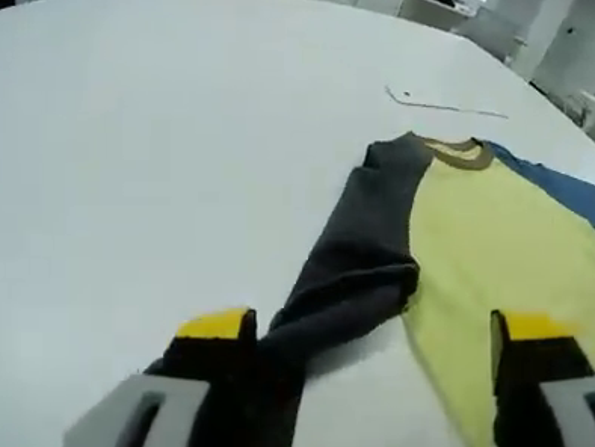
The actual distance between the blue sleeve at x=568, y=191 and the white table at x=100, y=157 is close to sixty-one centimetres.
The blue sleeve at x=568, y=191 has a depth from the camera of thirty-six centimetres.
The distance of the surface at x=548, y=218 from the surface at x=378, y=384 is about thirty centimetres.
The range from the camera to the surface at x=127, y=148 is twenty-seven centimetres.
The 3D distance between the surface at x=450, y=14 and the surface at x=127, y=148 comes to two hundred ninety-nine centimetres.
